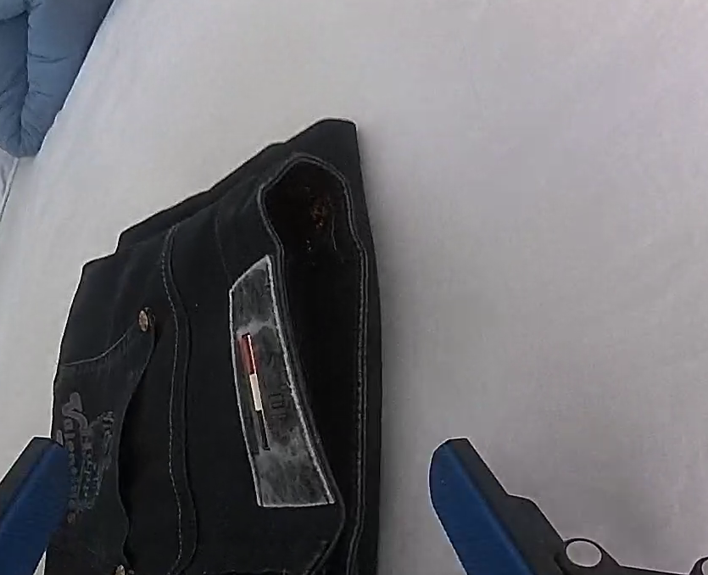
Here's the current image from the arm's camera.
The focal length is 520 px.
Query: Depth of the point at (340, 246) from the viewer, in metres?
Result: About 0.192 metres.
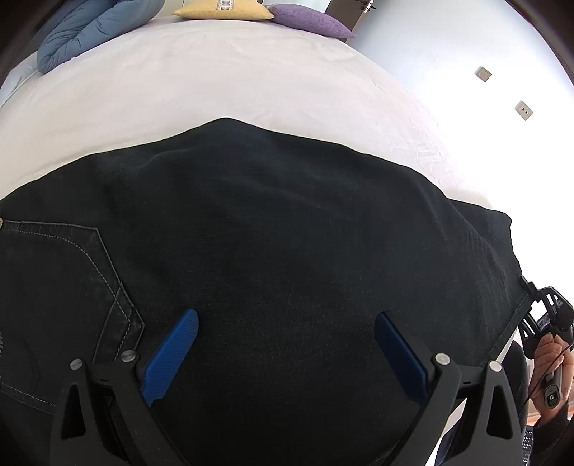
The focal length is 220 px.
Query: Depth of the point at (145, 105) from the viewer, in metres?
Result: About 0.166 metres.
